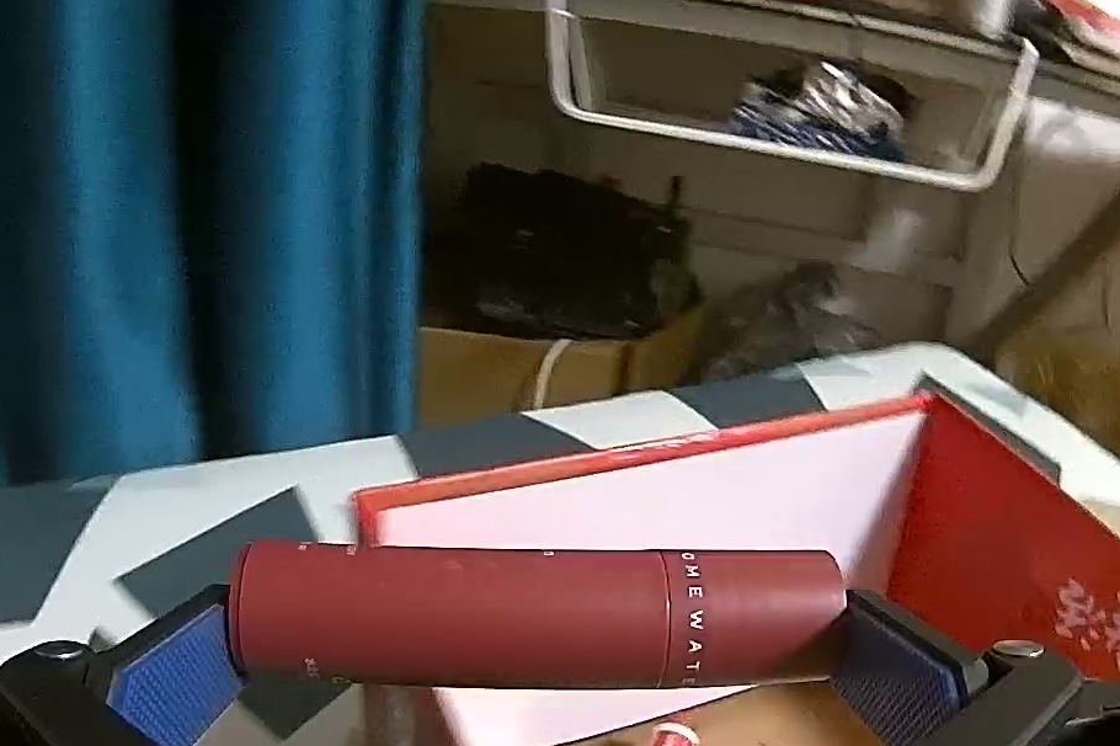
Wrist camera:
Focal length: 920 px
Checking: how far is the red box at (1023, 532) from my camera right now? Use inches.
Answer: Looks like 11.4 in.
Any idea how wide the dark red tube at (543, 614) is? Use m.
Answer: 0.021 m, roughly.
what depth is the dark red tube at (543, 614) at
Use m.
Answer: Around 0.129 m.
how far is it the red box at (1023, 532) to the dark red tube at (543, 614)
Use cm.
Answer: Close to 23.5 cm.
